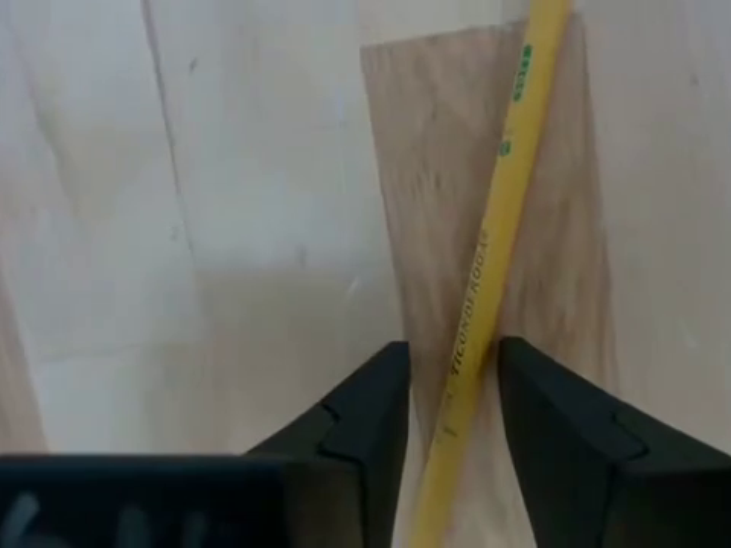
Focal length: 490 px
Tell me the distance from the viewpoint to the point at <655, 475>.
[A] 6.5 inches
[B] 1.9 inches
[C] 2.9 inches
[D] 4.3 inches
[B] 1.9 inches

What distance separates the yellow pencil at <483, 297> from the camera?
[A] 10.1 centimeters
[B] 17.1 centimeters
[A] 10.1 centimeters

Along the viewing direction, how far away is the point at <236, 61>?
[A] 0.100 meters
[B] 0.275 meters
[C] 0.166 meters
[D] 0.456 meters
[A] 0.100 meters

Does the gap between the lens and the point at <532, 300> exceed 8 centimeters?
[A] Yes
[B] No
[A] Yes

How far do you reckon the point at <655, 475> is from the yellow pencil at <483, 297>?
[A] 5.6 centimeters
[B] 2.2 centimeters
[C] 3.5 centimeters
[A] 5.6 centimeters

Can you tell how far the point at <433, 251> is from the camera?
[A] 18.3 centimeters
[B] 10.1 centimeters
[B] 10.1 centimeters

